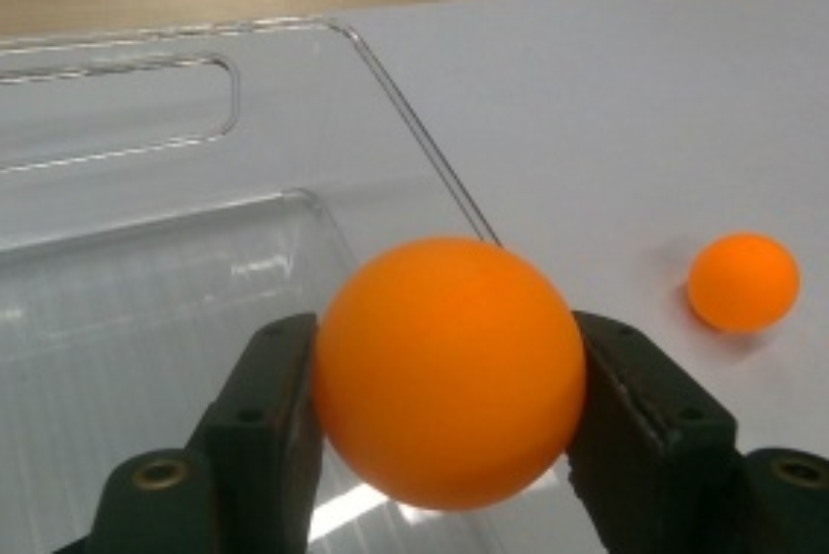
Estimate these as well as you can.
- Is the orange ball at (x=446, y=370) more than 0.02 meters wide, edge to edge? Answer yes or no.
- Yes
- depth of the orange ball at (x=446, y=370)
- Roughly 0.072 meters
